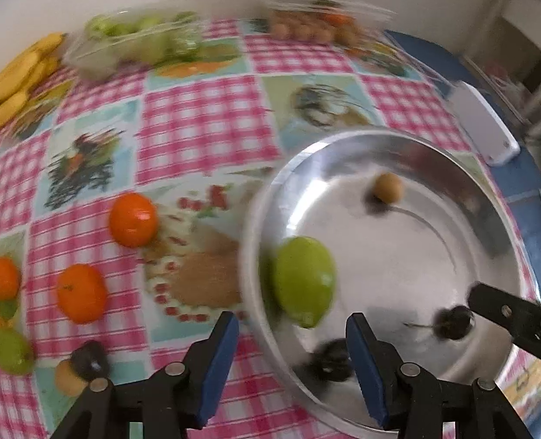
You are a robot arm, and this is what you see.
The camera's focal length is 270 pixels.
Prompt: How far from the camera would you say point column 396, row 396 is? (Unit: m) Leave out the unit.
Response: 0.059

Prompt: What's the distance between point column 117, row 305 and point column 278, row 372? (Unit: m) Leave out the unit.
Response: 0.117

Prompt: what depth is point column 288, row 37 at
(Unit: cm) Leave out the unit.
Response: 30.7

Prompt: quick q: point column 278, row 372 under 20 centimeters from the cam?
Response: yes

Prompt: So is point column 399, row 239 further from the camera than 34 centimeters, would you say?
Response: no

